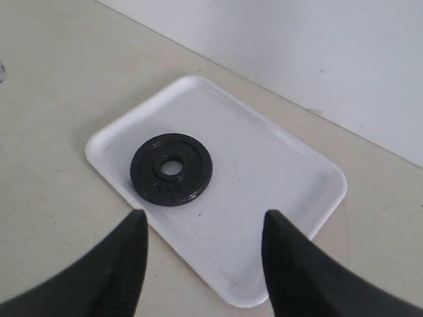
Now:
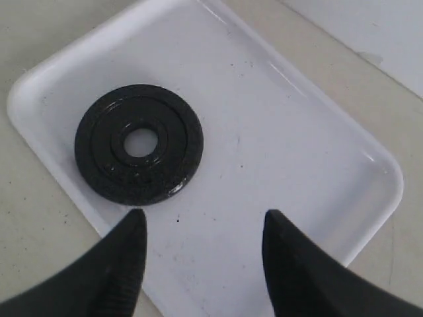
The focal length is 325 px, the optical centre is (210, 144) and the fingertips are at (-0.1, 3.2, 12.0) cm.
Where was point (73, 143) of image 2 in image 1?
[129, 169]
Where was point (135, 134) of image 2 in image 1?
[168, 164]
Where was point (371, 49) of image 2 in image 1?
[316, 106]
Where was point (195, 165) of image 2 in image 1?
[208, 179]
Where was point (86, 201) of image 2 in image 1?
[140, 206]
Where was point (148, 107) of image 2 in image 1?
[176, 146]
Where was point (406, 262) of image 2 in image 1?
[357, 232]
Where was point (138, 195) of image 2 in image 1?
[172, 199]
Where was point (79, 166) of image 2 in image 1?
[133, 182]
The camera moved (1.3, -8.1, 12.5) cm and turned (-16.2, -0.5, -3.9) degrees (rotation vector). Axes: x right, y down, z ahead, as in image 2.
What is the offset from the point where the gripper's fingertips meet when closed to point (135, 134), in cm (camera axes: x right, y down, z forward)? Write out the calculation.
Same point in image 1: (168, 164)
Lens distortion: small
With the camera's turn undone = (168, 164) rotated by (16.2, 0.5, 3.9) degrees = (172, 68)
Parallax in y = 68 - 134 = -66 px
Pixels from centre = 68 - 144 = -76 px
Depth = (focal length * move down - pixels from centre * move ahead) / parallax = (325 * (-8.1) - (-76) * 12.5) / (-66) = (-2632.5 - (-950)) / (-66) = -1682.5 / (-66) = 25.5 cm
Right of the camera = (x - centre x) * depth / focal length = (135 - 210) * 25.5 / 325 = -5.9 cm
Down from the camera = (y - centre y) * depth / focal length = (134 - 144) * 25.5 / 325 = -0.8 cm
From the fingertips = (right, down, depth) - fingertips = (-5.9, -0.8, 25.5) - (-0.1, 3.2, 12.0) = (-5.8, -4.0, 13.5) cm
Between the fingers? no
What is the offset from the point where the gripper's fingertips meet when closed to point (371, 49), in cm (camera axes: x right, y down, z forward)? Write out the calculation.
Same point in image 1: (316, 106)
Lens distortion: small
With the camera's turn undone = (316, 106) rotated by (16.2, 0.5, 3.9) degrees = (333, 15)
Parallax in x = 333 - 371 = -38 px
Pixels from centre = 333 - 210 = 123 px
Depth = (focal length * move right - pixels from centre * move ahead) / parallax = (325 * 1.3 - 123 * 12.5) / (-38) = (422.5 - 1537.5) / (-38) = -1115 / (-38) = 29.3 cm
Right of the camera ≈ 14.4 cm
Down from the camera ≈ -8.4 cm
From the fingertips = (right, down, depth) - fingertips = (14.4, -8.4, 29.3) - (-0.1, 3.2, 12.0) = (14.5, -11.6, 17.3) cm
Between the fingers? no
